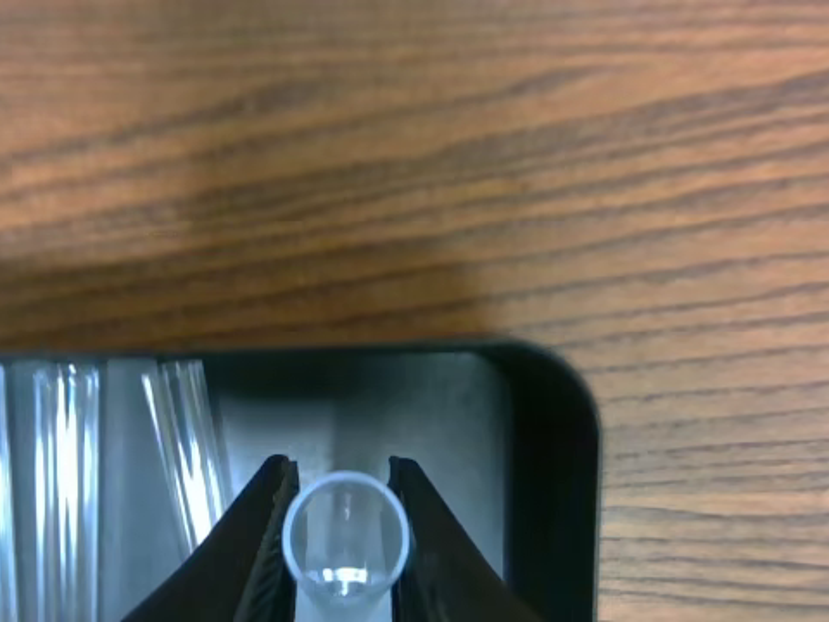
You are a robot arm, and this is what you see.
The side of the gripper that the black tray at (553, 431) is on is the right.
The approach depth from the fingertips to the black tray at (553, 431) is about 0.04 meters.
